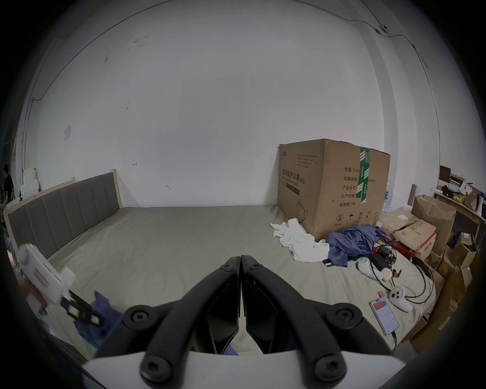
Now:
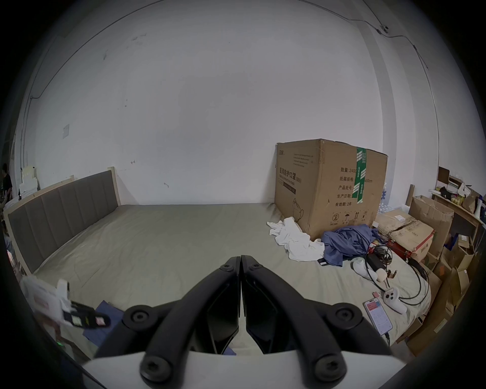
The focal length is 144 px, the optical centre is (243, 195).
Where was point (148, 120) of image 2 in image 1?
[151, 122]
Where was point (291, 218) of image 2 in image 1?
[295, 219]
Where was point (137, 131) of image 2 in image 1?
[139, 132]
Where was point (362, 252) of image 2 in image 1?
[366, 252]
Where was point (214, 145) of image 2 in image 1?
[217, 147]
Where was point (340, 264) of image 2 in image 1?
[345, 265]
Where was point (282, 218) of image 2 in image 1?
[285, 219]
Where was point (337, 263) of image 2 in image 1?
[342, 263]
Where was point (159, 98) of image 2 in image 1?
[161, 100]
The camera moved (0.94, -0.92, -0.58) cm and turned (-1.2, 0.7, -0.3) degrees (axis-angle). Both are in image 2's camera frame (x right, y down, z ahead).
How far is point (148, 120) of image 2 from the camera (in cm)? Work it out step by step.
In image 1: (151, 122)
Lens distortion: too large to triangulate
Estimated depth ≈ 94.6 cm
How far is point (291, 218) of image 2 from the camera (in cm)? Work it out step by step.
In image 1: (295, 219)
Lens distortion: small
With the camera's turn undone = (295, 219) rotated by (1.2, -0.7, 0.3) degrees = (293, 216)
Parallax in x = 293 − 291 = 2 px, too small to triangulate
Estimated depth ≈ 75.2 cm
